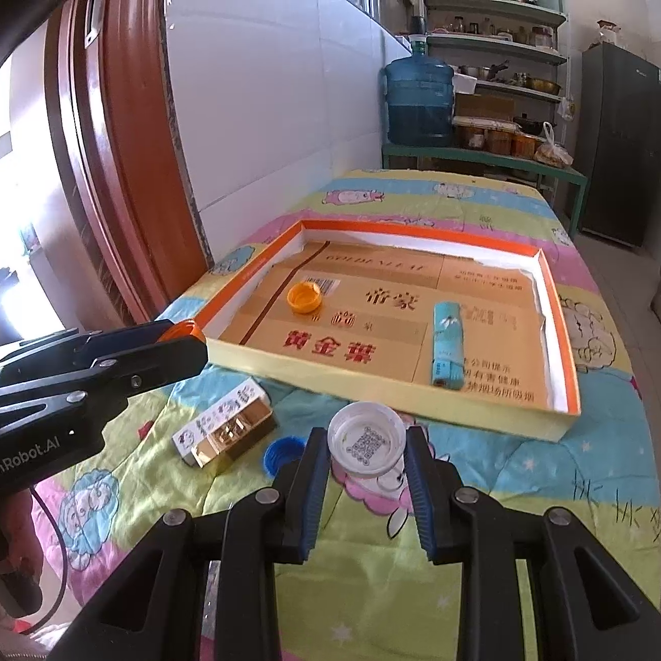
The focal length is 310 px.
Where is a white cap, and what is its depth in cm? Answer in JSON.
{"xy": [367, 434], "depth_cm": 11.8}
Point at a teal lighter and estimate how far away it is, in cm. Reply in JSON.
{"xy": [449, 356], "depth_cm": 21.9}
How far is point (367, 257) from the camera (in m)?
0.348
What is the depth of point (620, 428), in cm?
17.7
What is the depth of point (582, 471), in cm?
16.1
